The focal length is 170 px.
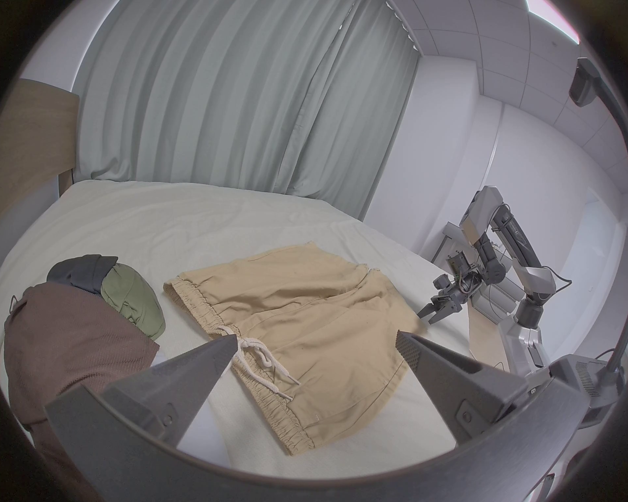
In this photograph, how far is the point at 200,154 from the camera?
835 millimetres

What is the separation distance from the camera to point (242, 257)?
0.406 meters

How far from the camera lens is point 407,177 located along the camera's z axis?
190.6 centimetres

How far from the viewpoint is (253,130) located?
0.949 metres

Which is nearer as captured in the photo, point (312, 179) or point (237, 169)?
point (237, 169)

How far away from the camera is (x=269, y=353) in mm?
192

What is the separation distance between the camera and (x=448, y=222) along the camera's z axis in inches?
74.82

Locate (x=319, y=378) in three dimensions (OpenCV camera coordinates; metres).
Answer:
(0.008, 0.181, 0.207)

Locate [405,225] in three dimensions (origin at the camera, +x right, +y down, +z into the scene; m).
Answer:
(1.229, -0.345, 2.097)

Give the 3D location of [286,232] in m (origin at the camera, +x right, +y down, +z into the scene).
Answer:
(-0.106, -0.073, 0.652)

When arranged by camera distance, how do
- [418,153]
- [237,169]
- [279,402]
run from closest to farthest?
[279,402], [237,169], [418,153]

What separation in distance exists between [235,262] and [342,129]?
5.122 feet

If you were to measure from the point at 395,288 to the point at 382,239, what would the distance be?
688mm

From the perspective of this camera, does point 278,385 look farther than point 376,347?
No

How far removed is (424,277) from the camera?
2.321ft

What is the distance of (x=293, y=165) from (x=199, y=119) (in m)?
0.746

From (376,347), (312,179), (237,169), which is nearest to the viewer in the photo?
(376,347)

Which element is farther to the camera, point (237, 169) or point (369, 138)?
point (369, 138)

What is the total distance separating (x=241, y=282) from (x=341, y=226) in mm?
824

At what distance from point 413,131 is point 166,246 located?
2.593 metres

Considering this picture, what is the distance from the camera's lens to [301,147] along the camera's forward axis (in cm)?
120.7

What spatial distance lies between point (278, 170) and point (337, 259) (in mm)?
1003

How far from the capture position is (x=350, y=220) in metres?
1.316
